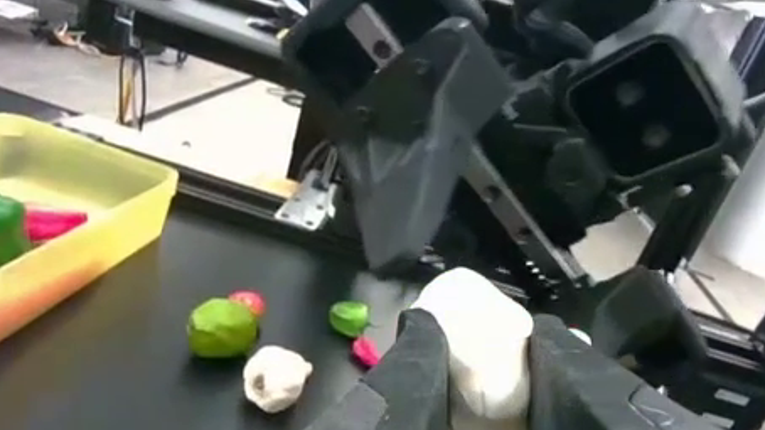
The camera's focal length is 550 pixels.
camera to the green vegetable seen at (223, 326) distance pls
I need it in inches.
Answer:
15.9 inches
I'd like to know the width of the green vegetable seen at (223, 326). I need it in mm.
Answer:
49 millimeters
